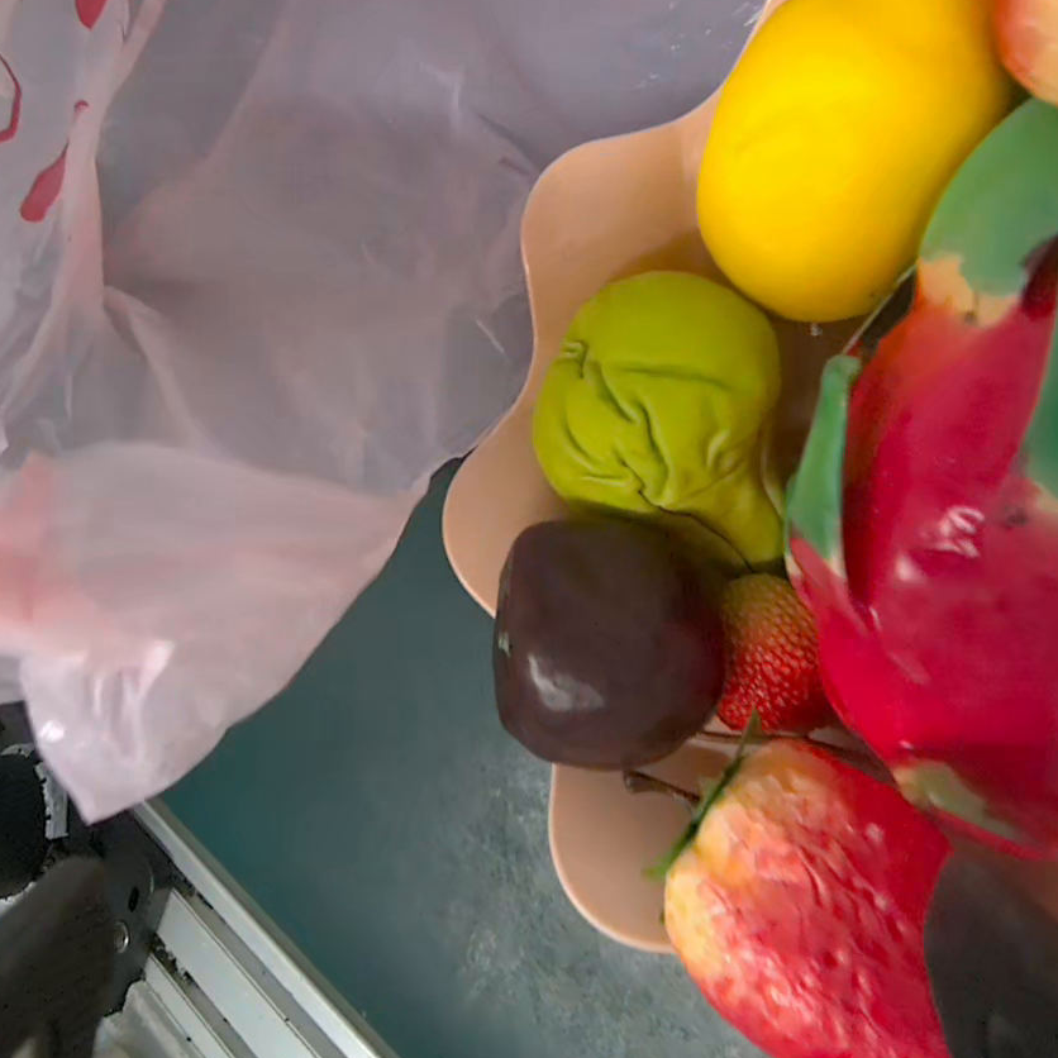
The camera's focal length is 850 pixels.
1. The gripper's maximum opening is 1 inch. Is the dark purple round fruit near [609, 618] too wide to go between the fingers? Return a boolean.
True
2. Which horizontal direction does the dark purple round fruit near [609, 618] take toward the yellow fruit near [871, 90] in this image, right or left?
Right
3. To put the red strawberry near [770, 628] at the yellow fruit near [871, 90], which way in the frame must it move? Answer with up or down.
Up
